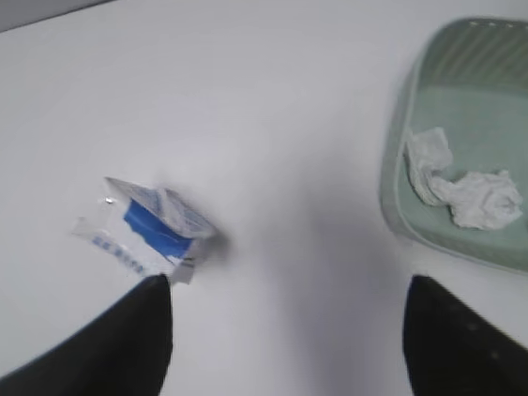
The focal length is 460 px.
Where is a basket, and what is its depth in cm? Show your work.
Position in the image: (493, 80)
Edge pixels: (478, 19), (478, 261)
Size in the image = 261 − 19 = 242 px
Real size ≈ 16.8 cm
Distance = focal length × real size / size in the image = 460 × 16.8 / 242 = 31.9 cm
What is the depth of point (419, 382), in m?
0.109
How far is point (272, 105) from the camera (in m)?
0.361
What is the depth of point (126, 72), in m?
0.360
